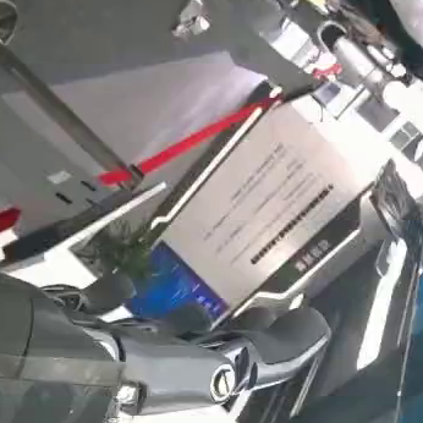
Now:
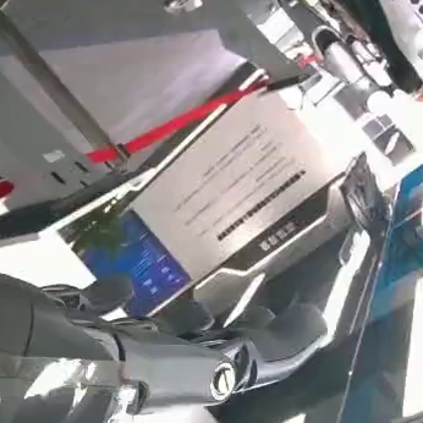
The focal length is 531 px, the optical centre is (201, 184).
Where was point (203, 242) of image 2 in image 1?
[237, 268]
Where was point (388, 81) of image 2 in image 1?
[403, 71]
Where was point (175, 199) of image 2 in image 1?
[205, 227]
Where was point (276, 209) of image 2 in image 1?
[308, 227]
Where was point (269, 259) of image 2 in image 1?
[306, 280]
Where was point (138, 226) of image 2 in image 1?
[170, 257]
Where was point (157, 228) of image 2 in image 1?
[189, 257]
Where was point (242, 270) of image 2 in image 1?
[279, 293]
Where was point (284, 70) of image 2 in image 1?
[296, 79]
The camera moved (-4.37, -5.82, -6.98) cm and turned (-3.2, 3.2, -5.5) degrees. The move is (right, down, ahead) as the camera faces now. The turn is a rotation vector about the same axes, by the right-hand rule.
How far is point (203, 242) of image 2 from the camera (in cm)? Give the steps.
Match in image 1: (237, 268)
Lens distortion: small
Corrected for the turn = (237, 268) rotated by (3.2, -3.2, 5.5) degrees = (200, 239)
Disparity in x = 200 - 203 = -3 px, too small to triangulate
Estimated depth ≈ 911.0 cm
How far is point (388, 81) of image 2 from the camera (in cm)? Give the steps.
Match in image 1: (403, 71)
Lens distortion: small
Corrected for the turn = (403, 71) rotated by (3.2, -3.2, 5.5) degrees = (383, 61)
Disparity in y = 61 - 81 = -20 px
Pixels from centre = 61 - 184 = -123 px
Depth = (focal length × move down - pixels from centre × move ahead) / disparity = (531 × (-5.82) - (-123) × (-6.98)) / (-20) = (-3090.42 - 858.54) / (-20) = -3948.96 / (-20) = 197.4 cm
